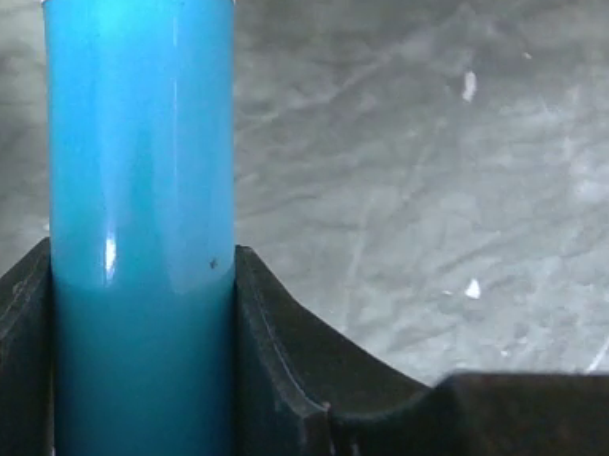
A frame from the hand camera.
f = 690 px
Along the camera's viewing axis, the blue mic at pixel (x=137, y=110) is 108 mm out.
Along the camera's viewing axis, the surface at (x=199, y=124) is 113 mm out.
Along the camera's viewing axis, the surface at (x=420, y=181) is 217 mm out.
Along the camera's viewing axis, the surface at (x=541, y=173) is 223 mm out.
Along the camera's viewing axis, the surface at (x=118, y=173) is 108 mm out.
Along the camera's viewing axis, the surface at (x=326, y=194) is 213 mm out.
